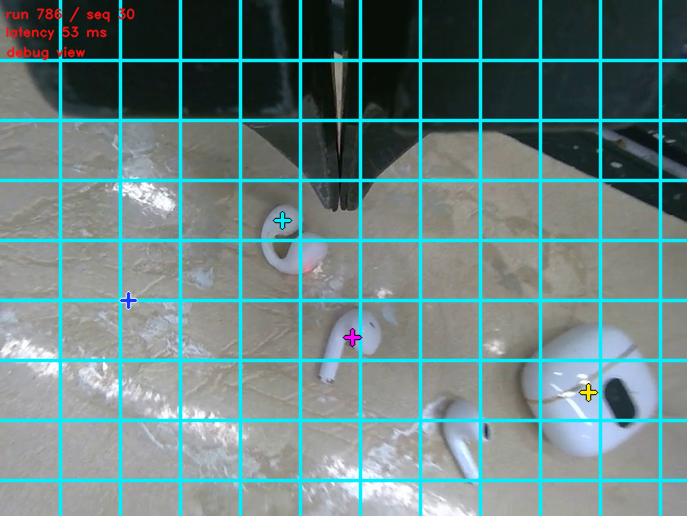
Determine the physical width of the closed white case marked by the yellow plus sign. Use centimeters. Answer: about 5.1 centimeters
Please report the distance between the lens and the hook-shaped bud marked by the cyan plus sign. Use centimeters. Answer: about 16.9 centimeters
